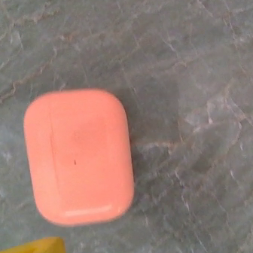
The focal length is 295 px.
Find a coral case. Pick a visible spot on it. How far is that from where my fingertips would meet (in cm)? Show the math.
Where the fingertips would meet: pixel (160, 250), depth ≈ 9.3 cm
Coral case: pixel (79, 157), depth ≈ 12.4 cm
Ahead = object depth − fingertip depth = 12.4 − 9.3 = 3.1 cm
Right of the fingertips ≈ -3.4 cm
Down from the fingertips ≈ -2.8 cm
Straight-line distance = √(ahead² + right² + down²) = √(3.1² + (-3.4)² + (-2.8)²) = 5.4 cm
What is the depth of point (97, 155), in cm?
12.5
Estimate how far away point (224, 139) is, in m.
0.14
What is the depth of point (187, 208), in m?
0.15
